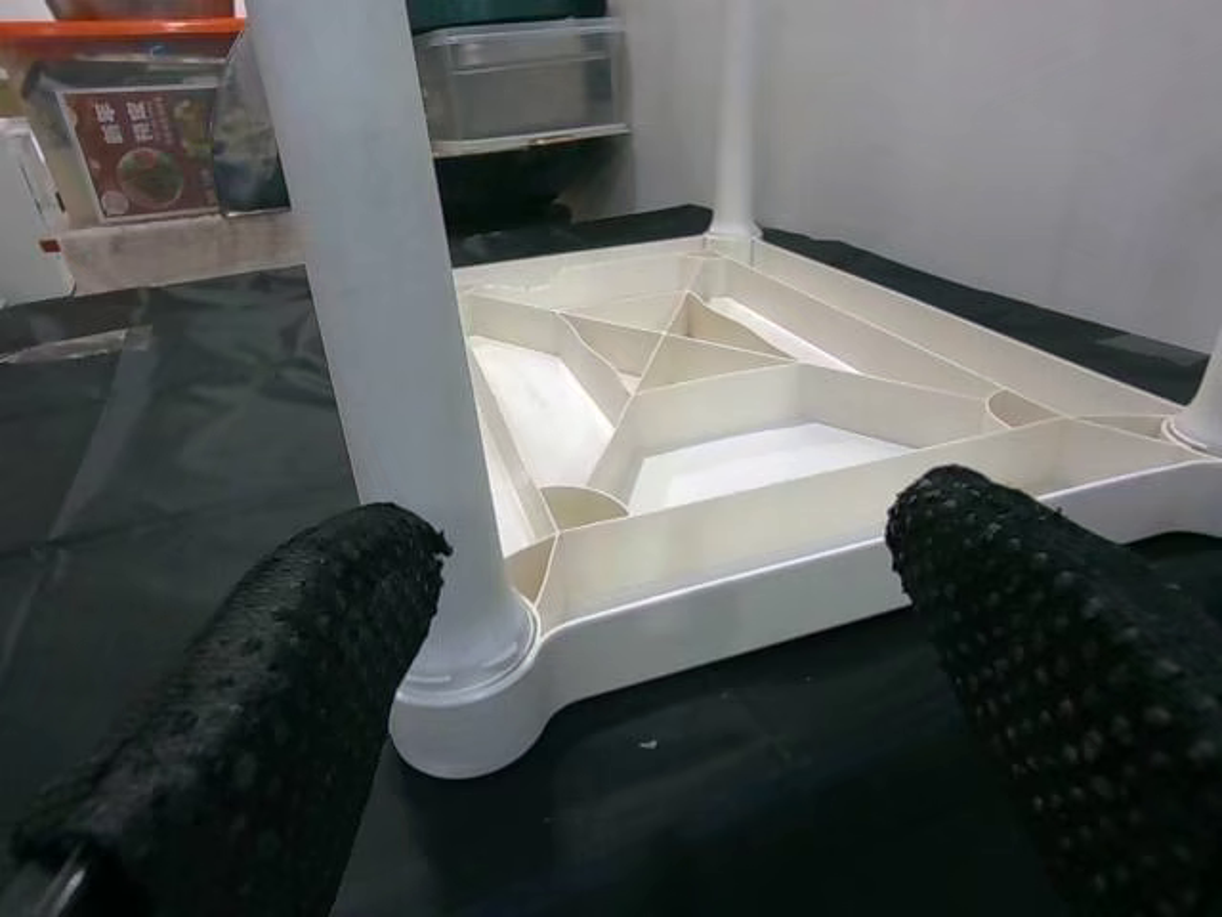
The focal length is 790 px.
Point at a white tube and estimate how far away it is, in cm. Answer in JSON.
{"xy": [337, 67], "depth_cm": 16.3}
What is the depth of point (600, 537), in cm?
29.1
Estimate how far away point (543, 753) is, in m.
0.24
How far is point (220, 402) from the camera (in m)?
0.54
